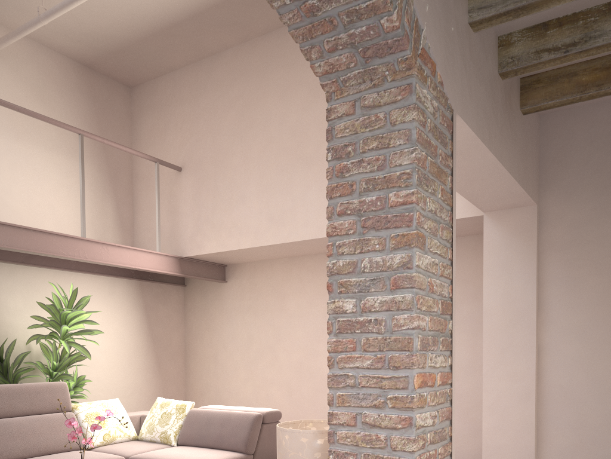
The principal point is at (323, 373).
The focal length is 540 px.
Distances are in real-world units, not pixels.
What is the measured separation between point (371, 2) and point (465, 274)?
3.37 m

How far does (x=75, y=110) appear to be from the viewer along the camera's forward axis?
5705mm

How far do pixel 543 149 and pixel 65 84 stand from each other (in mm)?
4791

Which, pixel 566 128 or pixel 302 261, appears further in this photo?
pixel 302 261

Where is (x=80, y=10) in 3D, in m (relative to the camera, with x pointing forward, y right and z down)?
(4.86, -2.18, -3.26)

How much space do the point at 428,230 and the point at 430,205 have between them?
0.10 m

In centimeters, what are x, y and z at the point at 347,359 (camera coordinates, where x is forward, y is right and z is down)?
(221, 10, -6)

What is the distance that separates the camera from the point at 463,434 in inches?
198

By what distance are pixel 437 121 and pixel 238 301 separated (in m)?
4.46

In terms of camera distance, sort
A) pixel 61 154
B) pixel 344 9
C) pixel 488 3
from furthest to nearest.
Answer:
pixel 61 154 → pixel 488 3 → pixel 344 9

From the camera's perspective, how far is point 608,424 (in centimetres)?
379

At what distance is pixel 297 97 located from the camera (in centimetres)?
507

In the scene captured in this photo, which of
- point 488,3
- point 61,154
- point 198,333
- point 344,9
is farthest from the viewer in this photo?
point 198,333

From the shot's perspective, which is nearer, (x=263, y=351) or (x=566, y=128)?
(x=566, y=128)

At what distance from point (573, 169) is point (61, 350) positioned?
4.90 metres

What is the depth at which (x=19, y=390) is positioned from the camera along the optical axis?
14.0 ft

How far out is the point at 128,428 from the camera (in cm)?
486

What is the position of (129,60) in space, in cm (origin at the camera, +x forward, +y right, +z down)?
(569, -205, -330)

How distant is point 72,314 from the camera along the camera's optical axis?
15.7 ft

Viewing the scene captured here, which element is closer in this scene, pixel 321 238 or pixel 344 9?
pixel 344 9

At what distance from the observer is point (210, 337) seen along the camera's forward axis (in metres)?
6.69

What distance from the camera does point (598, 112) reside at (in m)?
3.75

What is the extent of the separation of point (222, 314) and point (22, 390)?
2705 millimetres
